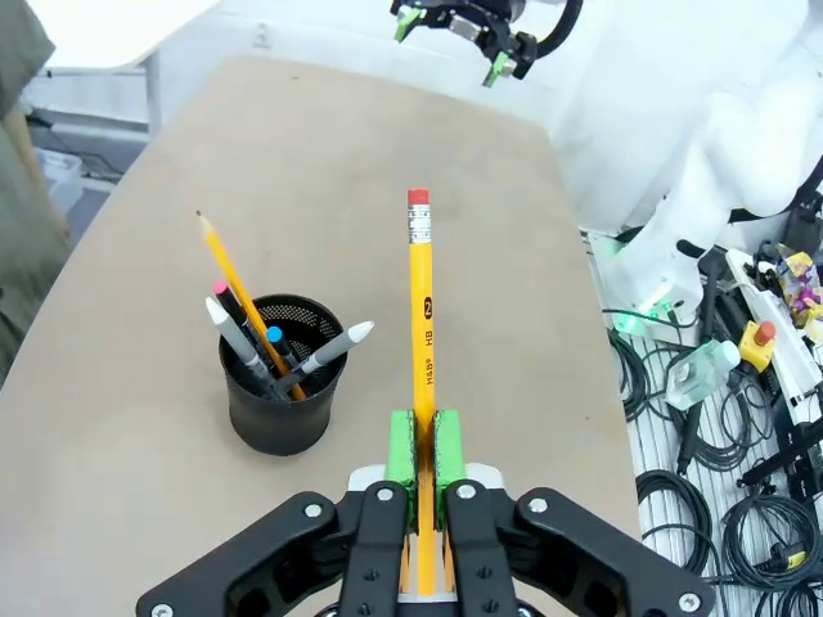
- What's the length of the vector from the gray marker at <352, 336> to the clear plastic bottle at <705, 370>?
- The distance from the gray marker at <352, 336> to the clear plastic bottle at <705, 370> is 55.8 cm.
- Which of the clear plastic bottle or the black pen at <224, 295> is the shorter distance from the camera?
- For the clear plastic bottle versus the black pen at <224, 295>, closer to the camera is the black pen.
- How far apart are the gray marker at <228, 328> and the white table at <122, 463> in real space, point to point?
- Measured point to point, the gray marker at <228, 328> and the white table at <122, 463> are 15.7 cm apart.
